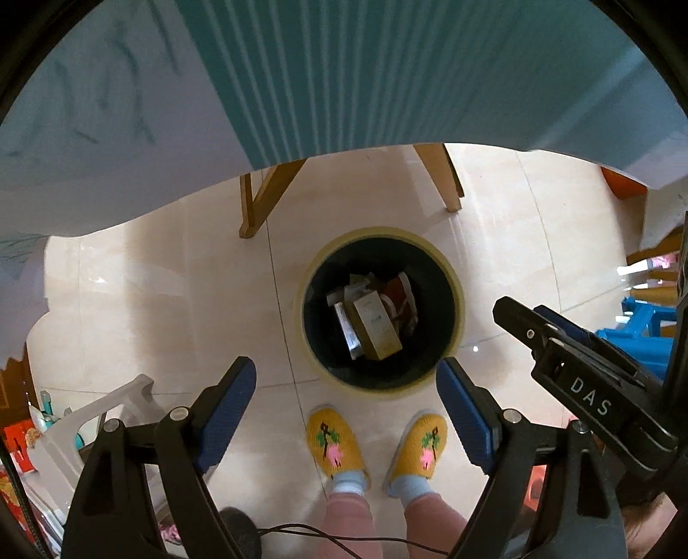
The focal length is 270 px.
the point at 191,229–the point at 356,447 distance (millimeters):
679
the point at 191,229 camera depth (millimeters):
607
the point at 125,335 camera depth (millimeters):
581
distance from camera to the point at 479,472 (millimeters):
555
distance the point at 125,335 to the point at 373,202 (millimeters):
795
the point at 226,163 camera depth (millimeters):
71
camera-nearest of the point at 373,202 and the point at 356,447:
point at 356,447
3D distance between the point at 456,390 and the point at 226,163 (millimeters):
116
